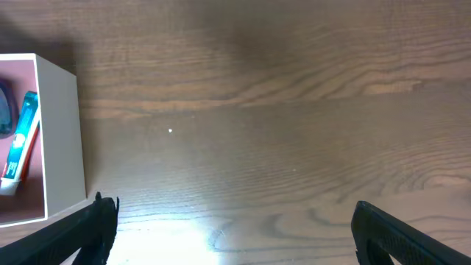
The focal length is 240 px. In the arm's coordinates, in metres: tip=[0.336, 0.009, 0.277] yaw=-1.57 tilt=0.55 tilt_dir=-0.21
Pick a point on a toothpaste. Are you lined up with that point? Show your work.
Toothpaste: at (15, 168)
Where the gripper would land: (211, 172)
Gap right in the picture ≈ -0.267 m
Gap up in the picture ≈ 0.006 m
Picture right, in the arm's axes = (cos(yaw), sin(yaw)) = (cos(-1.57), sin(-1.57)) = (0.001, -1.000)
Picture up, in the arm's axes = (-sin(yaw), cos(yaw)) = (1.000, 0.001)
Move = gap right × picture right + gap up × picture up = -0.267 × (0.001, -1.000) + 0.006 × (1.000, 0.001) = (0.006, 0.267) m
New position = tip + move = (0.336, 0.009) + (0.006, 0.267) = (0.342, 0.276) m
Length of the move = √(0.006² + 0.267²) = 0.267 m
Lined up (within 0.02 m)? 0.267 ≥ 0.02, so no
